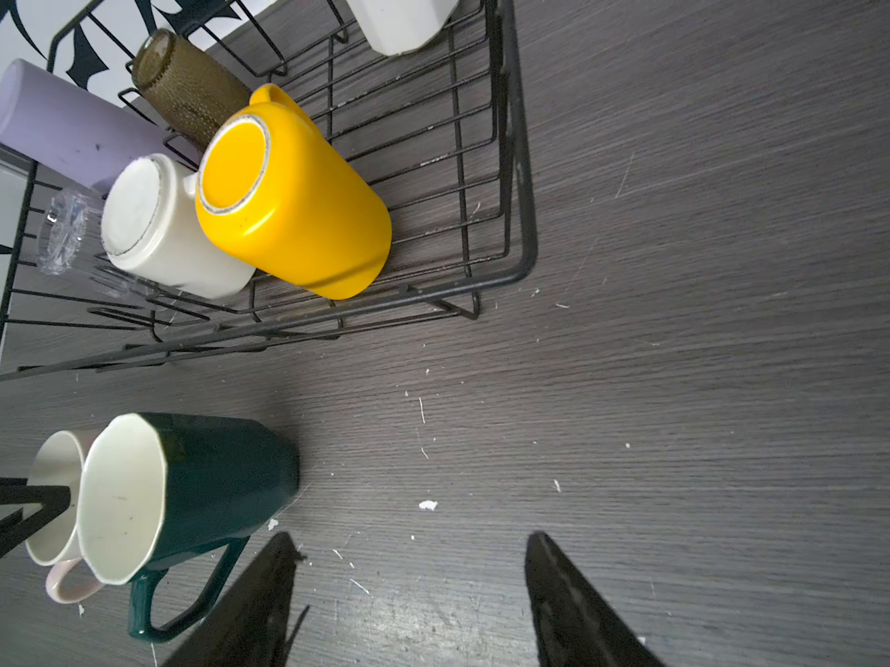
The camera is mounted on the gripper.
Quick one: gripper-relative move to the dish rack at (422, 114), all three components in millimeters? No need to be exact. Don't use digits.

right: thirteen millimetres, up: one hundred two millimetres, forward: two hundred eighty-three millimetres

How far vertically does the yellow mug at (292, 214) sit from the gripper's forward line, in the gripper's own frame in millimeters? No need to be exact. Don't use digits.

up: fifty-six millimetres

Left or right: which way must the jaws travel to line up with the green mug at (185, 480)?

left

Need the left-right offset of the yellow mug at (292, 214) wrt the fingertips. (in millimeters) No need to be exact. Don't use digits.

left: fifty-five millimetres

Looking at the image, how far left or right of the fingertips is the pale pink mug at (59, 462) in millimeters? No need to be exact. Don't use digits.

left: two hundred sixty-four millimetres

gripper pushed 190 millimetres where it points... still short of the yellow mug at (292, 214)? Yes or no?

no

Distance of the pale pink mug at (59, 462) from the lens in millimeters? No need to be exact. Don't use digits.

two hundred eighty-three millimetres

